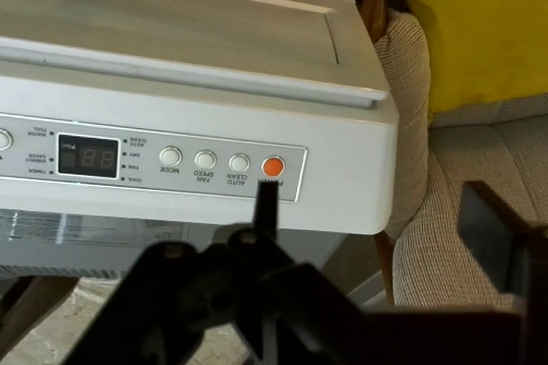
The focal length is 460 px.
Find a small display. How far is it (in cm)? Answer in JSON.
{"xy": [87, 154], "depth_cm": 33.3}
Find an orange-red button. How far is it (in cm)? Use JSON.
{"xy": [272, 165], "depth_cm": 36.1}
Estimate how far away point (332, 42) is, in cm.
40.8
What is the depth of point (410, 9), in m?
0.643
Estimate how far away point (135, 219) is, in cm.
39.2
